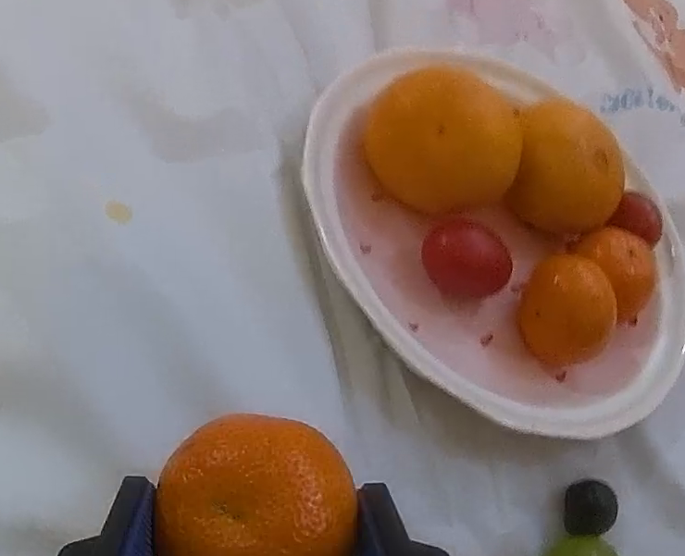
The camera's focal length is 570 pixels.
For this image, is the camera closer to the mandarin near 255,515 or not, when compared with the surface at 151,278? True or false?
true
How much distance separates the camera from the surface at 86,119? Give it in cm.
That's 20 centimeters.
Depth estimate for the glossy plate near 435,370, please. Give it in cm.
Roughly 19 centimeters from the viewpoint.
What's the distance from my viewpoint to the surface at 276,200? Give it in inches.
9 inches from the camera.
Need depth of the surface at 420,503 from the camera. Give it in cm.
19 centimeters.
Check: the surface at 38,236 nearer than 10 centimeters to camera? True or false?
false
